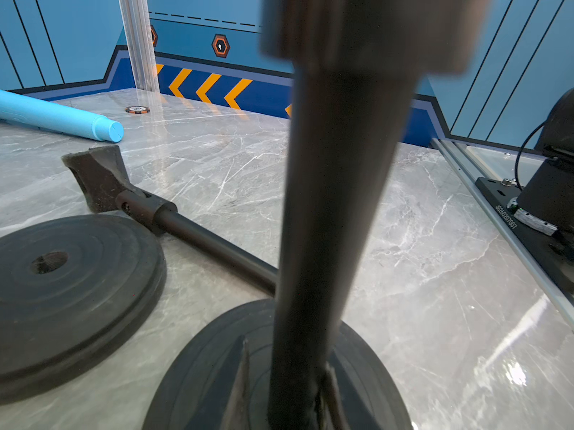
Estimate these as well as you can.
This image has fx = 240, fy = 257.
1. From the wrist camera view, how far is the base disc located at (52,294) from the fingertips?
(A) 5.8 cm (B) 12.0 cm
B
